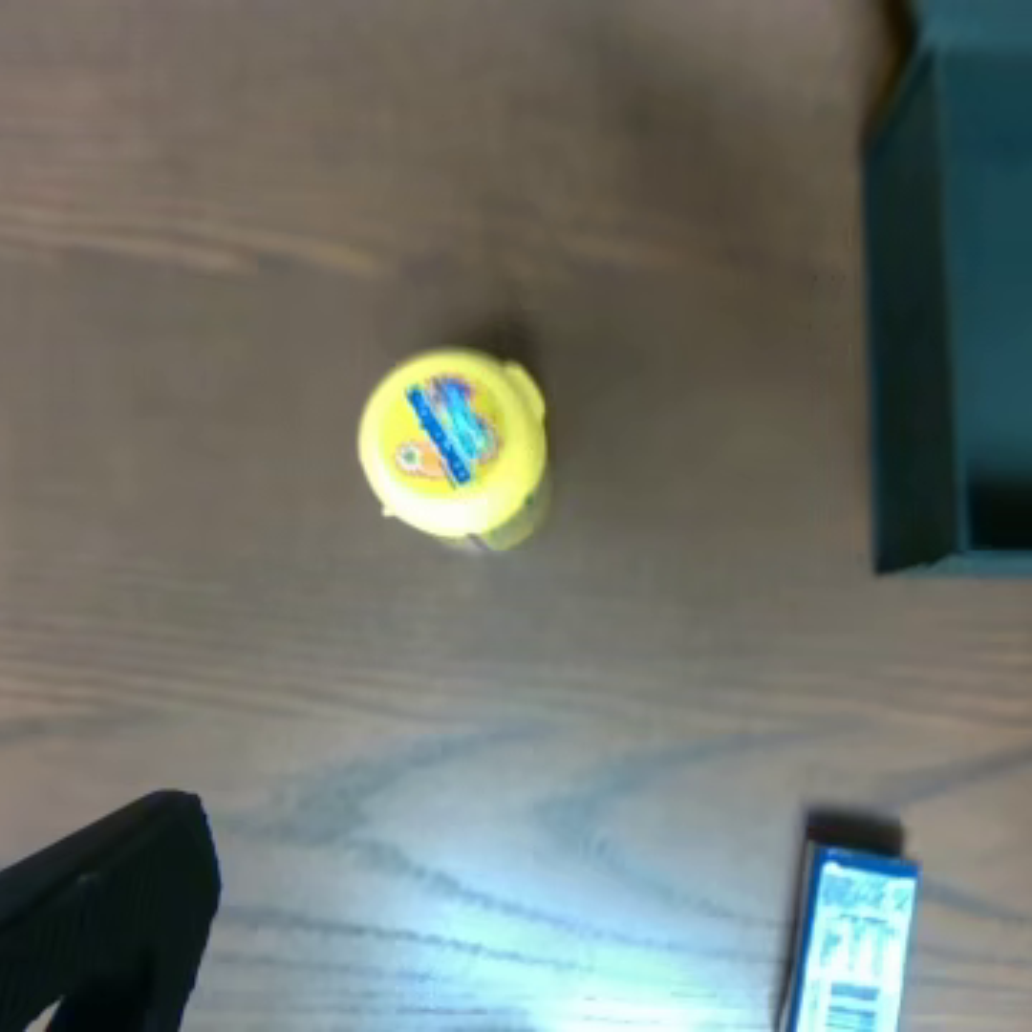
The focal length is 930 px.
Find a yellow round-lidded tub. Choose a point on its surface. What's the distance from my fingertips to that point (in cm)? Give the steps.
Where the fingertips would meet: at (620, 845), depth ≈ 9.5 cm
Yellow round-lidded tub: at (448, 431), depth ≈ 27.9 cm
Forward = object depth - fingertip depth = 27.9 - 9.5 = 18.4 cm
Right of the fingertips ≈ -5.3 cm
Down from the fingertips ≈ -5.9 cm
Distance = √(forward² + right² + down²) = √(18.4² + (-5.3)² + (-5.9)²) = 20.0 cm
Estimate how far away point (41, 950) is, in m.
0.07
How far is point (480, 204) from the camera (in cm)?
38.8
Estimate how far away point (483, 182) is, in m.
0.39
